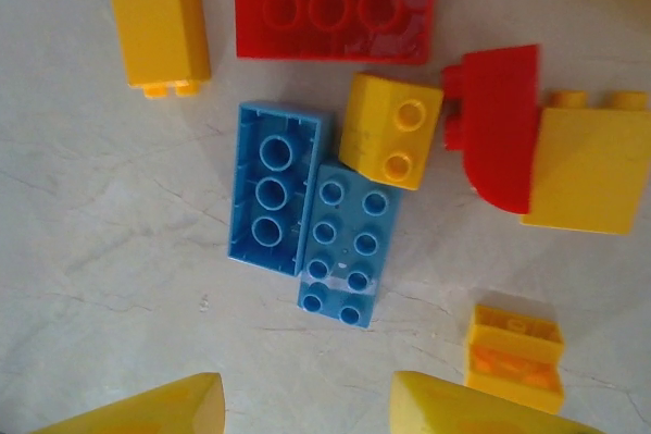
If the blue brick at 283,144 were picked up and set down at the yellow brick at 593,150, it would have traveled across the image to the right.
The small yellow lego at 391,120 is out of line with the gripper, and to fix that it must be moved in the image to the left.
